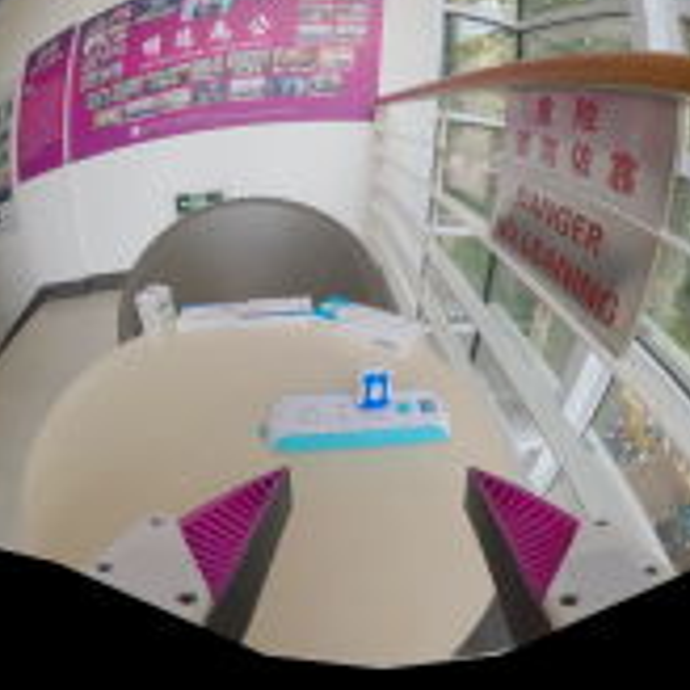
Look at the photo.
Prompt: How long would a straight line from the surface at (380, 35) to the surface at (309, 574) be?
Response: It's about 2435 millimetres.

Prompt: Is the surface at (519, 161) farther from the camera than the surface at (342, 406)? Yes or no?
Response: Yes.

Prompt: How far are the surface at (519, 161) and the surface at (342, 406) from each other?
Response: About 493 millimetres, straight-line.

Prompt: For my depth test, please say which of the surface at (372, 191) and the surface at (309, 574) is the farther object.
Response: The surface at (372, 191) is the more distant one.

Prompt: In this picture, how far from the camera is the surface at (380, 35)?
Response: About 1597 millimetres from the camera.

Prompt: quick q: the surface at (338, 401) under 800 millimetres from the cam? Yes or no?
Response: Yes.

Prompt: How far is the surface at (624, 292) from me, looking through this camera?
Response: 324 millimetres.

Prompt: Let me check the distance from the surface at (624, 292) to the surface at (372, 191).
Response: Just about 2036 millimetres.

